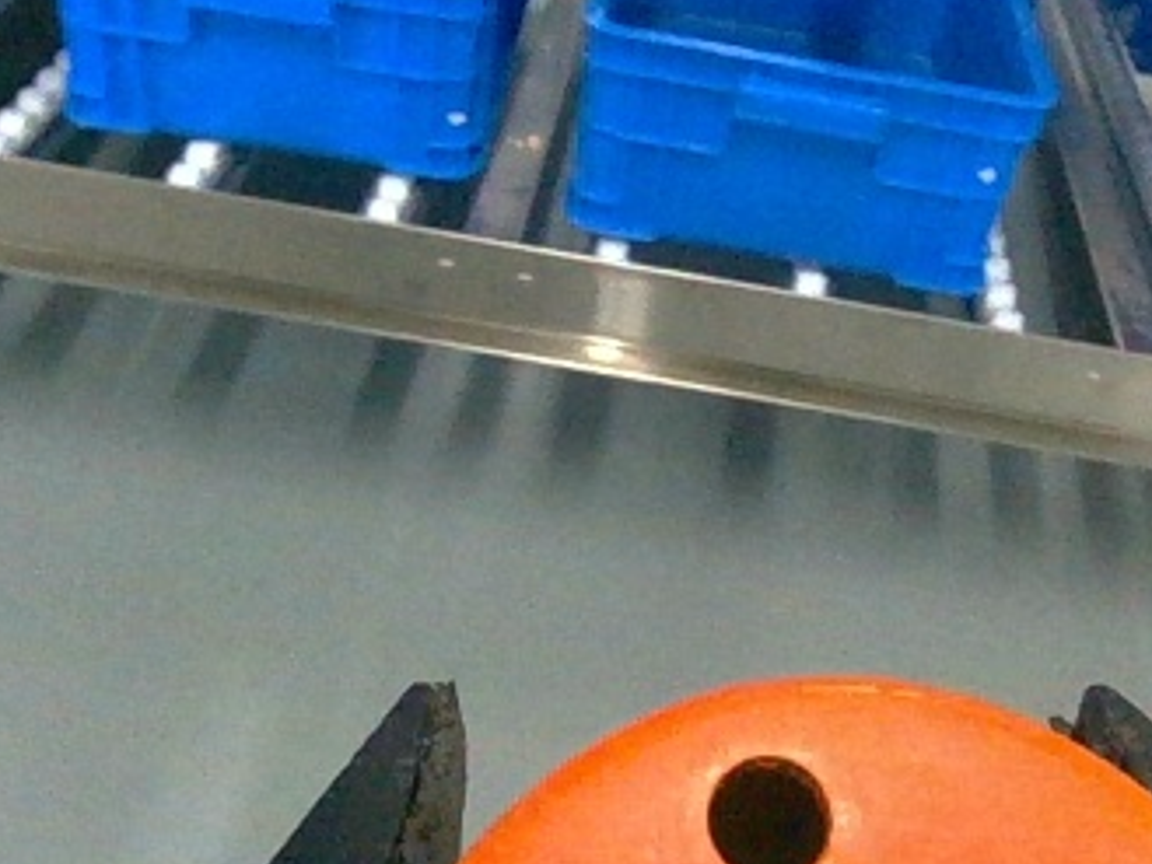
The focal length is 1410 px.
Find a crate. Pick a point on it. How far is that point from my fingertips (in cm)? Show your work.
Where the fingertips would meet: pixel (741, 742), depth ≈ 10.1 cm
Crate: pixel (817, 89), depth ≈ 95.5 cm
Ahead = object depth - fingertip depth = 95.5 - 10.1 = 85.4 cm
Right of the fingertips ≈ 12.7 cm
Down from the fingertips ≈ -25.2 cm
Distance = sqrt(ahead^2 + right^2 + down^2) = sqrt(85.4^2 + 12.7^2 + (-25.2)^2) = 89.9 cm
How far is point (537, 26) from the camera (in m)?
1.268
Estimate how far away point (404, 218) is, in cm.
106.0
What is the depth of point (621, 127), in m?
0.991
